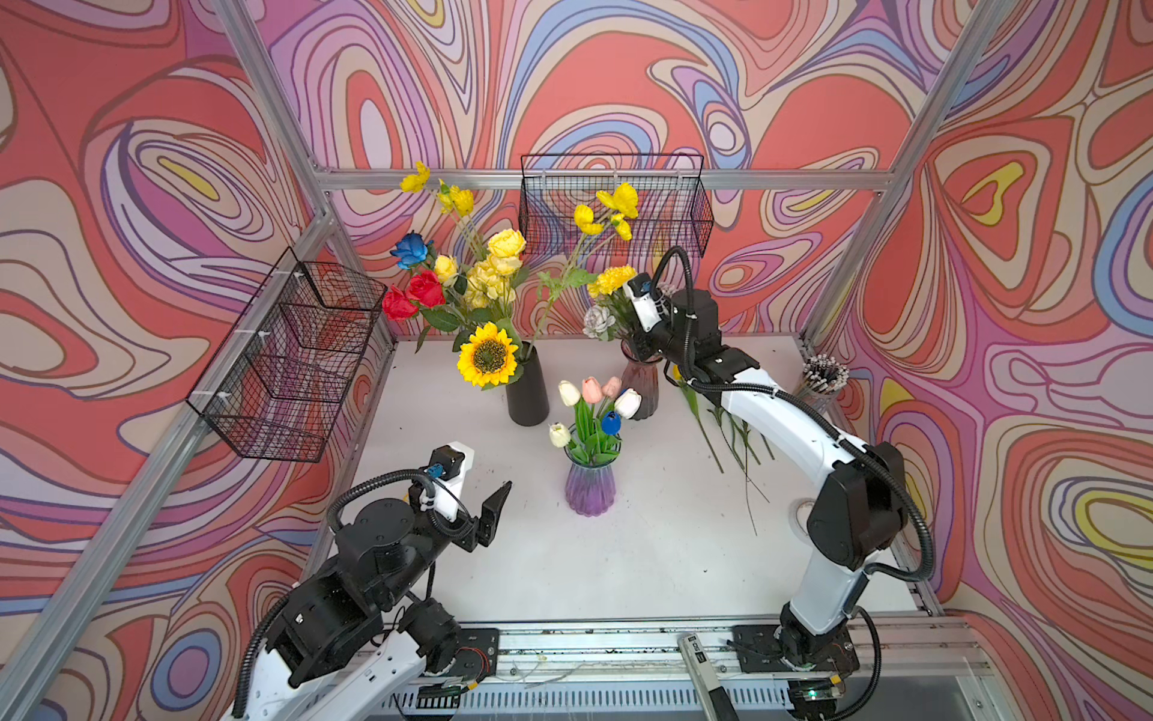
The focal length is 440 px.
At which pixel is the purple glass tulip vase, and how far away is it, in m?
(589, 492), 0.965 m
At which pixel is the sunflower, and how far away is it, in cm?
(486, 360), 66.7 cm
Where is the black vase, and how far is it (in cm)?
(528, 395), 98.6 cm
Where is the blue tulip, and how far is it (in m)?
(612, 421), 0.676 m
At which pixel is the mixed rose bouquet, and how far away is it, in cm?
(447, 296), 70.8 cm
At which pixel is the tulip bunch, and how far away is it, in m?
(599, 409), 0.778 m
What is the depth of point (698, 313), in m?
0.620
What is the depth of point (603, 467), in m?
0.735
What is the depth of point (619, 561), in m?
0.852
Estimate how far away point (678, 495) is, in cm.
93.2
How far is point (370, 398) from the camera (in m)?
1.155
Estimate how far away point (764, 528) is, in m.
0.888
